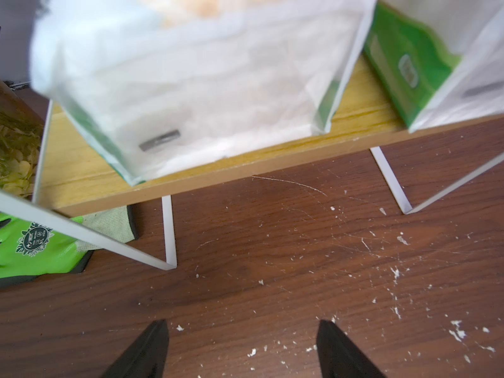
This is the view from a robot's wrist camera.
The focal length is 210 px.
Aligning the TCP with the green glove requires a shift to the left.
The along-axis distance from the fingertips to the green glove works out to 0.135 m.
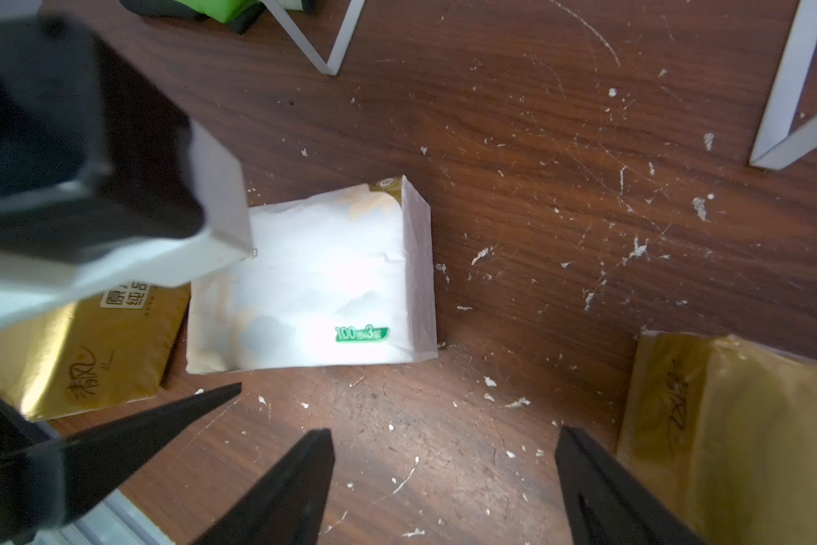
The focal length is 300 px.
Aligning the TCP with the gold tissue box at pixel [81, 358] requires a shift to the left.
The along-axis distance from the fingertips to the white tissue box at pixel [329, 298] works out to 0.072 m.
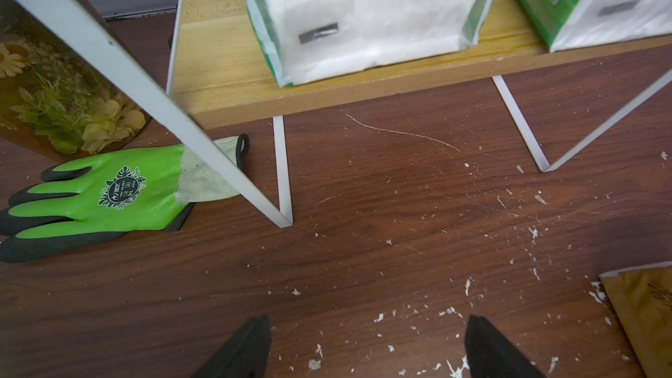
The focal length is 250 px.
Aligning the TCP with the green glove requires a shift to the left.
The along-axis distance from the fingertips to the green glove works out to 0.155 m.
